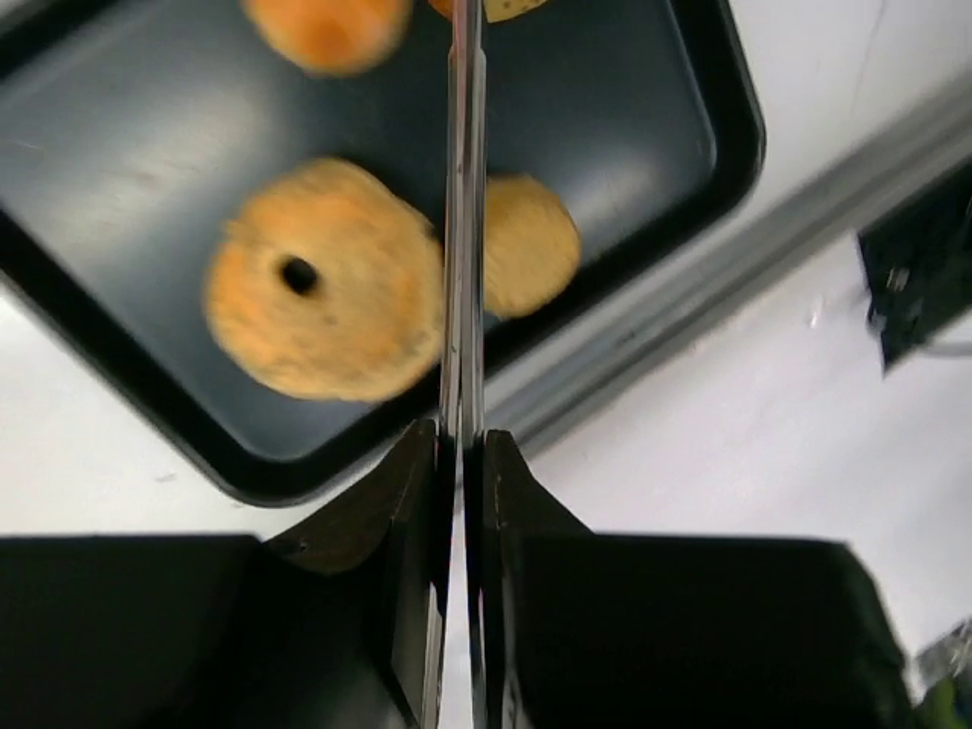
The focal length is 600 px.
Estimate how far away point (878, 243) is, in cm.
38.3
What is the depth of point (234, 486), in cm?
30.8
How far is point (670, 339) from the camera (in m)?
0.375
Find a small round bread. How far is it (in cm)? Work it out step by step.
Position in the image: (325, 281)
Opposite edges: (319, 397), (330, 159)
Size in the image = √((330 − 319)² + (397 − 159)²) = 238 px
Actual size ≈ 10.6 cm
Depth = focal length × actual size / size in the image = 600 × 10.6 / 238 = 26.7 cm
